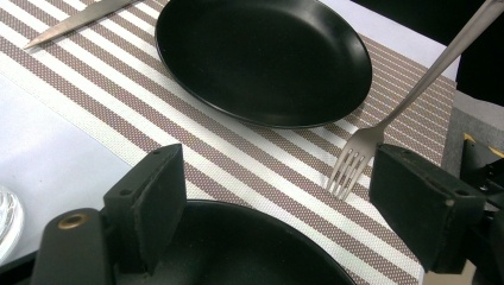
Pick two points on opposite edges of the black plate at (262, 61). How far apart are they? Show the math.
Physical size ≈ 19.8 cm
Edge pixels: (165, 64), (371, 64)
Apparent size = 371 − 165 = 206 px
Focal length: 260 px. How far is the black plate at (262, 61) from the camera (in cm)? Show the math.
Depth = focal length × physical size ÷ apparent size = 260 × 19.8 ÷ 206 = 25.0 cm
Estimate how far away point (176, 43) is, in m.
0.237
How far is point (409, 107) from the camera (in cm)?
27.6
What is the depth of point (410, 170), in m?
0.070
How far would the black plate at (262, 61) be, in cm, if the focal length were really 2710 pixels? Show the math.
Depth = focal length × physical size ÷ apparent size = 2710 × 19.8 ÷ 206 = 260.5 cm
